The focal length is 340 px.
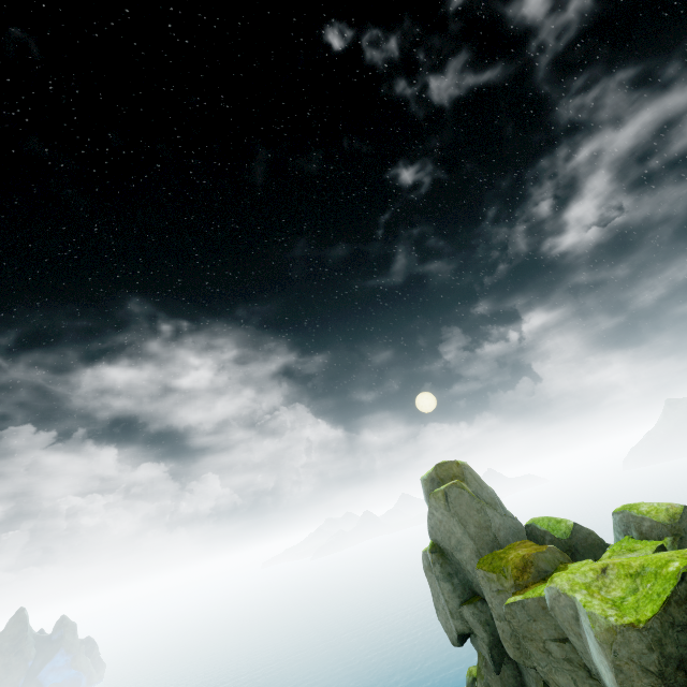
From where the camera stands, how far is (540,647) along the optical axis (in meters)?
8.72

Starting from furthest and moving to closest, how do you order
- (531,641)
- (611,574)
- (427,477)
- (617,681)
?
(427,477)
(531,641)
(611,574)
(617,681)

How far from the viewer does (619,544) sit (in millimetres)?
9766

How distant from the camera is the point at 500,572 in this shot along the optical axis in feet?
35.0

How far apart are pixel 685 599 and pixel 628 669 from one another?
67.3 inches

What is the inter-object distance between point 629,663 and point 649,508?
5.07 meters

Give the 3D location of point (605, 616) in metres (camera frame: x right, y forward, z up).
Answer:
(5.10, 6.68, -5.31)

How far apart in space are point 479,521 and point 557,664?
475 cm

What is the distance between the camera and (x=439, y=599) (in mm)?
13750

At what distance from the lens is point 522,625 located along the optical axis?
29.4 ft

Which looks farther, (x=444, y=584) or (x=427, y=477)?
(x=427, y=477)

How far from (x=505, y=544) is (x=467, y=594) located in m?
2.32

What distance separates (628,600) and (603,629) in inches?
36.6

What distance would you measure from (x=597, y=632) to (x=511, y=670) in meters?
7.24

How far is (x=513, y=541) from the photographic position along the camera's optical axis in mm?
13125

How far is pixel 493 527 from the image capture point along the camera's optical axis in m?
12.9

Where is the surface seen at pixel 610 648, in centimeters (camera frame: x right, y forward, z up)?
(496, 638, -567)

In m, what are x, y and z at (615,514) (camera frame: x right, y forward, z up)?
(8.21, 10.37, -5.17)

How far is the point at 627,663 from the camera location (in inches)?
244

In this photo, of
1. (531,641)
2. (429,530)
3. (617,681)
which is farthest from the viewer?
(429,530)

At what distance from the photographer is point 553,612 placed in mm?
8062

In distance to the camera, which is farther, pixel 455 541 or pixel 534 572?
pixel 455 541
